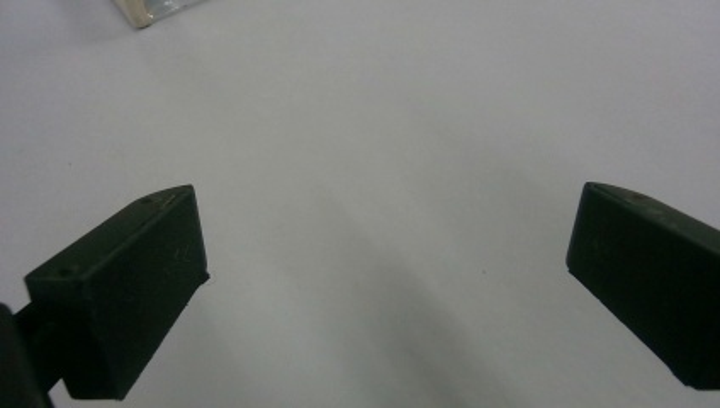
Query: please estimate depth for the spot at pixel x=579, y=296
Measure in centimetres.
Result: About 15 cm
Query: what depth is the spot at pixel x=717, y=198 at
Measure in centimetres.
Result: About 17 cm
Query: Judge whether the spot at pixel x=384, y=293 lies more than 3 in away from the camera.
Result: Yes
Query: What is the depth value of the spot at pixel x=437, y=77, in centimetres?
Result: About 21 cm
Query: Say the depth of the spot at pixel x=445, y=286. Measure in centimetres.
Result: About 16 cm
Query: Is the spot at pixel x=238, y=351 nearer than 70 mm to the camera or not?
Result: No
